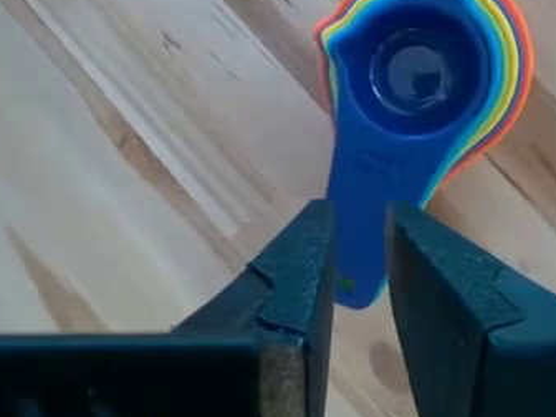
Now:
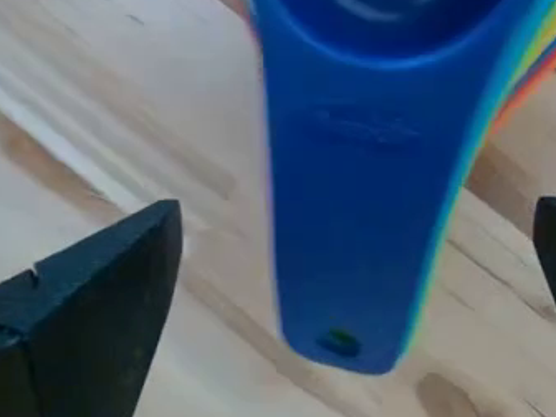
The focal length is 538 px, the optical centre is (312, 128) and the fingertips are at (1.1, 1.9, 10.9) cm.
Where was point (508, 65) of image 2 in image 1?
[457, 147]
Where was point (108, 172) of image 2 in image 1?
[192, 174]
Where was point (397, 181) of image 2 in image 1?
[393, 196]
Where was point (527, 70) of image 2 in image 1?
[465, 152]
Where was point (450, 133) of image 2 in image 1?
[424, 175]
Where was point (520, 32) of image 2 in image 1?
[465, 131]
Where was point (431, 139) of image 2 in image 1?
[414, 177]
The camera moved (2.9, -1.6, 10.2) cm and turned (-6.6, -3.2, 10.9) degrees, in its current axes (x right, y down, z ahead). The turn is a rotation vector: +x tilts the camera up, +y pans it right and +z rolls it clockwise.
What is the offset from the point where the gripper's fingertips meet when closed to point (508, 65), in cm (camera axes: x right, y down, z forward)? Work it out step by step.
In image 1: (457, 147)
Lens distortion: small
With the camera's turn undone = (457, 147) rotated by (6.6, 3.2, -10.9) degrees = (486, 54)
Shift in x = 486 - 508 = -22 px
Pixels from centre = 486 - 312 = 174 px
Depth = (focal length * move right - pixels from centre * move ahead) / shift = (538 * 2.9 - 174 * 10.2) / (-22) = (1560.2 - 1774.8) / (-22) = -214.6 / (-22) = 9.8 cm
Right of the camera = (x - centre x) * depth / focal length = (508 - 312) * 9.8 / 538 = 3.6 cm
Down from the camera = (y - centre y) * depth / focal length = (65 - 128) * 9.8 / 538 = -1.1 cm
From the fingertips = (right, down, depth) - fingertips = (3.6, -1.1, 9.8) - (1.1, 1.9, 10.9) = (2.5, -3.0, -1.1) cm
Is that point where the fingertips would close? no
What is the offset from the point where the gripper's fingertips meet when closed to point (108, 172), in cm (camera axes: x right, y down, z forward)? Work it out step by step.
In image 1: (192, 174)
Lens distortion: small
With the camera's turn undone = (192, 174) rotated by (6.6, 3.2, -10.9) degrees = (228, 131)
Shift in x = 228 - 108 = 120 px
Pixels from centre = 228 - 312 = -84 px
Depth = (focal length * move right - pixels from centre * move ahead) / shift = (538 * 2.9 - (-84) * 10.2) / 120 = (1560.2 - (-856.8)) / 120 = 2417 / 120 = 20.1 cm
Right of the camera = (x - centre x) * depth / focal length = (108 - 312) * 20.1 / 538 = -7.6 cm
Down from the camera = (y - centre y) * depth / focal length = (172 - 128) * 20.1 / 538 = 1.6 cm
From the fingertips = (right, down, depth) - fingertips = (-7.6, 1.6, 20.1) - (1.1, 1.9, 10.9) = (-8.7, -0.3, 9.2) cm
Is that point where the fingertips would close? no
